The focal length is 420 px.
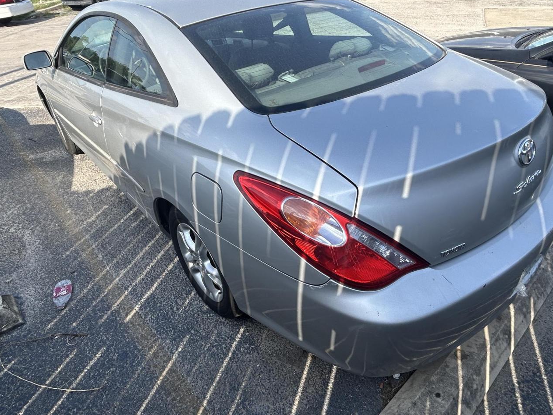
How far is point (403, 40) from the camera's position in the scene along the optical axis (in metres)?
2.50

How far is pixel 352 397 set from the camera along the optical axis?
6.47 ft

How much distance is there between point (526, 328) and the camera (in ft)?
7.32

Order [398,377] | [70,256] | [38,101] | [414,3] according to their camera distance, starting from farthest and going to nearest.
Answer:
[414,3] → [38,101] → [70,256] → [398,377]

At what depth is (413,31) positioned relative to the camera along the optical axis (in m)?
2.67

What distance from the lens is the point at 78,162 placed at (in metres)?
4.42

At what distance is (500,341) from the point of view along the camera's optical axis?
2.12 metres

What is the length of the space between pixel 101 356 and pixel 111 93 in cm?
156

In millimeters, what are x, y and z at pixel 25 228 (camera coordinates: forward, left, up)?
(3390, 2028, -170)

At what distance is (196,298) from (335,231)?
56.8 inches

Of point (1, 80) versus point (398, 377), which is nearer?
point (398, 377)

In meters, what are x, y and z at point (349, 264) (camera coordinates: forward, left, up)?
(1.45, -0.25, -0.20)

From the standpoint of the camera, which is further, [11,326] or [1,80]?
[1,80]

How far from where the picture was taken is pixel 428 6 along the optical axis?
461 inches

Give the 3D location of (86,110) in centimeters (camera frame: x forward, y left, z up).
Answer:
(304, 137, 70)

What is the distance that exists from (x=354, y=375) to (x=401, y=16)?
10.5 meters

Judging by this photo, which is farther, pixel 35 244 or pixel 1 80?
pixel 1 80

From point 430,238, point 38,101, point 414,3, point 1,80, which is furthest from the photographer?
point 414,3

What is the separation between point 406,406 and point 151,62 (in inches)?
83.2

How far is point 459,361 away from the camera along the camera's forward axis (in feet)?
6.63

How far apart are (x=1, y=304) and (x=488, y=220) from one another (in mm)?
2618

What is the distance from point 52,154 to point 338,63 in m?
3.74

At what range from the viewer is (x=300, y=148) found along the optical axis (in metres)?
1.59
